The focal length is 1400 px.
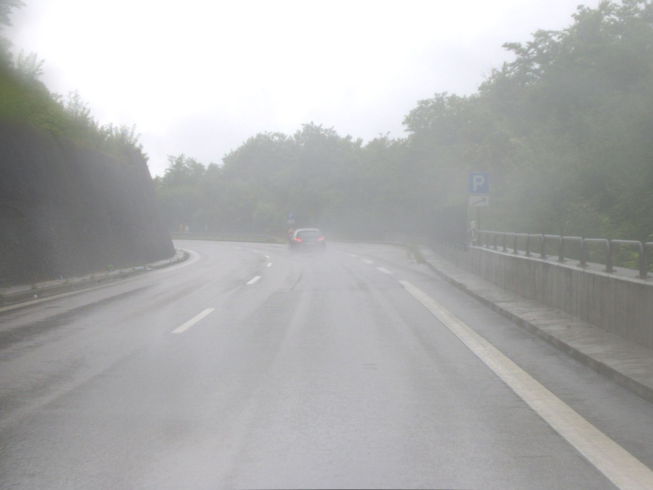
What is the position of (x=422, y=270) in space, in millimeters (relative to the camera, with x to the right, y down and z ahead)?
(2667, 714, 38704)

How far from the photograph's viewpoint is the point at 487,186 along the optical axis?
126ft

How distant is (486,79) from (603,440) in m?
29.1

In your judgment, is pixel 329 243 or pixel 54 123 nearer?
pixel 54 123

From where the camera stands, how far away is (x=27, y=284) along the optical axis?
3391 centimetres

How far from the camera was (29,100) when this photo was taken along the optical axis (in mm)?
46908

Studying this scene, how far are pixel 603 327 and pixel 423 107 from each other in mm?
21330

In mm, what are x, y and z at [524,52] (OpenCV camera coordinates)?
(5395, -5220, 38049)

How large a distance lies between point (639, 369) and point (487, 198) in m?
25.3

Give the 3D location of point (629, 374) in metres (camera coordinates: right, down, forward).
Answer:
(2.87, 1.22, 13.21)

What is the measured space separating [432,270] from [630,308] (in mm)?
22167

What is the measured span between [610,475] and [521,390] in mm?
30078

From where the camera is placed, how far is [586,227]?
143 ft

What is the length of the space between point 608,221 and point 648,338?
26.9 metres

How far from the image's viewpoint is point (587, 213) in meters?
42.7

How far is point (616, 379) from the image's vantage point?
13.3 meters

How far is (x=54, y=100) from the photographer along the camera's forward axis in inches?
1940

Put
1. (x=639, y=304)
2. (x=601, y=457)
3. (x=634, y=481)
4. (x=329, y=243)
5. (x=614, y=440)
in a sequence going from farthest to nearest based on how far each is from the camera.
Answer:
1. (x=329, y=243)
2. (x=639, y=304)
3. (x=614, y=440)
4. (x=601, y=457)
5. (x=634, y=481)

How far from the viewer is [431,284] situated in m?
38.7

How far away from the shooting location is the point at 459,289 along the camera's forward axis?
38.6 meters

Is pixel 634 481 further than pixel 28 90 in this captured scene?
No

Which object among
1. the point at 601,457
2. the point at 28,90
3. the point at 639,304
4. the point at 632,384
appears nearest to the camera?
the point at 601,457

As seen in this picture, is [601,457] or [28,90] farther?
[28,90]
